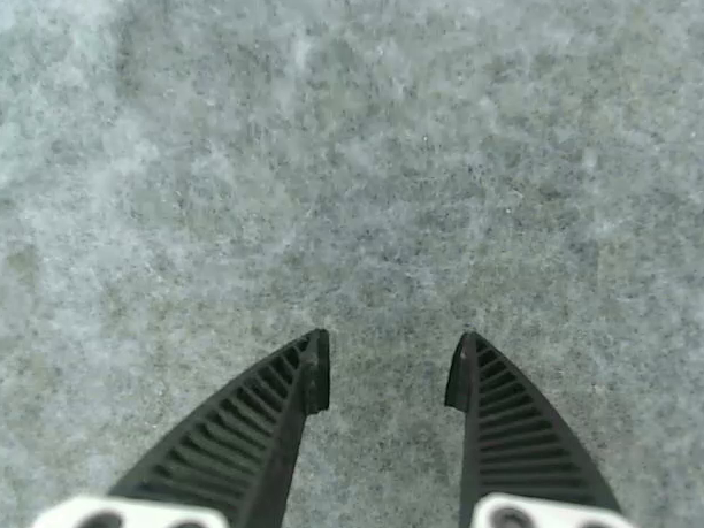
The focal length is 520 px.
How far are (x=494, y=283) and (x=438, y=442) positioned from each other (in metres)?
0.043

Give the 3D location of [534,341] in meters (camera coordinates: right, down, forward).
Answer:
(0.047, 0.020, 0.136)

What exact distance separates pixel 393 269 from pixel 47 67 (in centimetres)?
11.0

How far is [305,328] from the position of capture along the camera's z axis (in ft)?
0.448

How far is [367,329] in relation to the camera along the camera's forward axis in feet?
0.448

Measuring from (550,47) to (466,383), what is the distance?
9.5 centimetres

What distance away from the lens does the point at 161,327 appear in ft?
0.446

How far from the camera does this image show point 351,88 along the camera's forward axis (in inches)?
5.60

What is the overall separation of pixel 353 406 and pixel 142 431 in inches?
2.13

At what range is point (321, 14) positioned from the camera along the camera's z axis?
0.473ft

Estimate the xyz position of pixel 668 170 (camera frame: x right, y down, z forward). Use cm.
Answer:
(8.4, -2.5, 13.9)

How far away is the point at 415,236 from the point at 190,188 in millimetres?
62

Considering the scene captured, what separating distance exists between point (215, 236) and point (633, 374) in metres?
0.114

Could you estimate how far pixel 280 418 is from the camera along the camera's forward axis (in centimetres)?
9.6

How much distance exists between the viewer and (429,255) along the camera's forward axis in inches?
5.45

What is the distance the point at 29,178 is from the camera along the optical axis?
0.140 metres

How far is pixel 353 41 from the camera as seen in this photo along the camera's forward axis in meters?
0.143

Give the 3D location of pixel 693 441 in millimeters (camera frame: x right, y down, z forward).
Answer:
(87, 45, 133)
